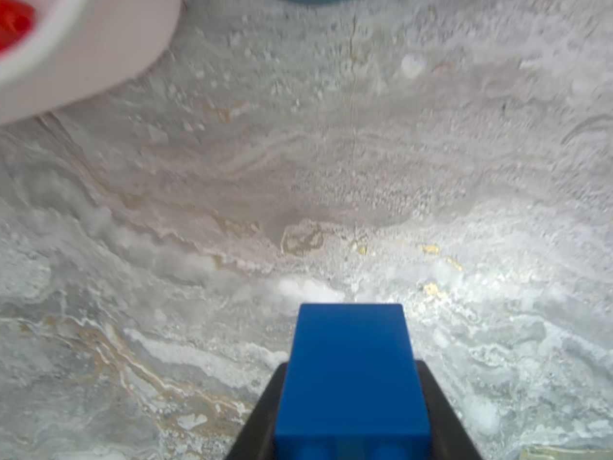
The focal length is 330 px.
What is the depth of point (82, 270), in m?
0.17
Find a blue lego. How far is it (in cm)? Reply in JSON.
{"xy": [353, 434], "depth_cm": 6.6}
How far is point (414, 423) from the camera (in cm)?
6.8
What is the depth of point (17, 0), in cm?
14.7
